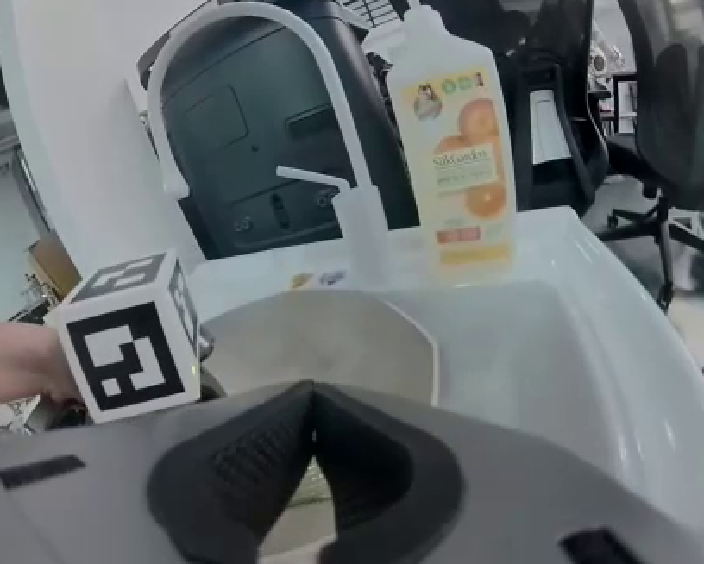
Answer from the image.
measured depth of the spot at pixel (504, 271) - 259 mm
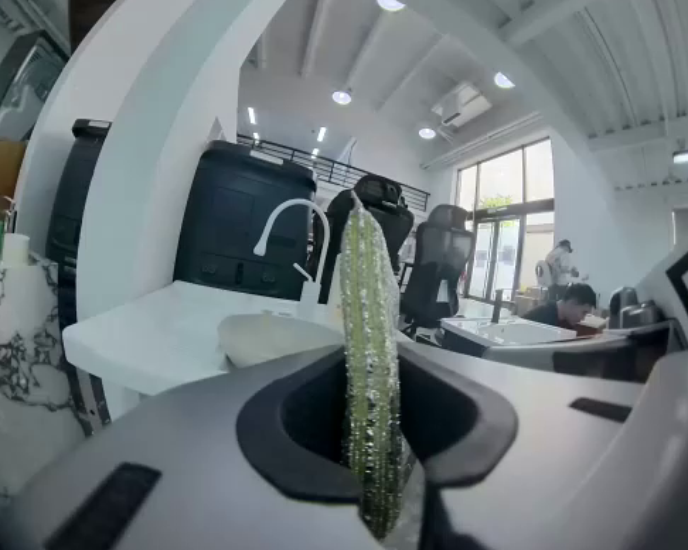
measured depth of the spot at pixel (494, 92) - 3348 mm
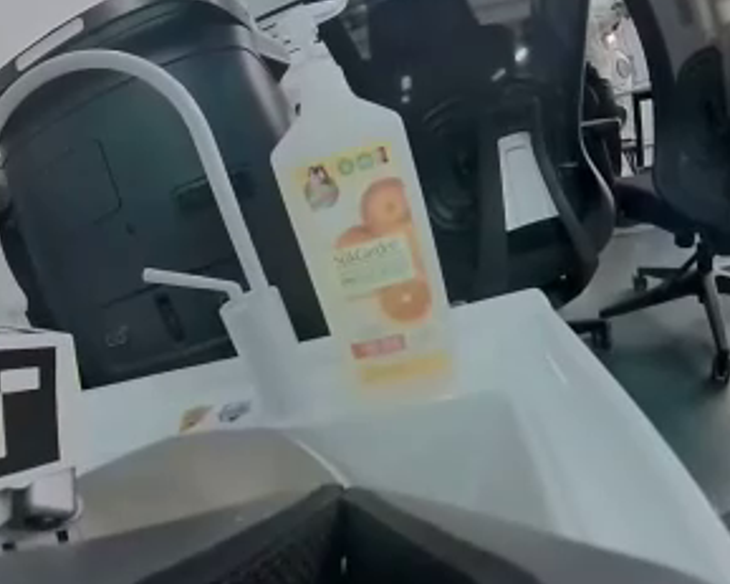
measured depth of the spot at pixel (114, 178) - 512 mm
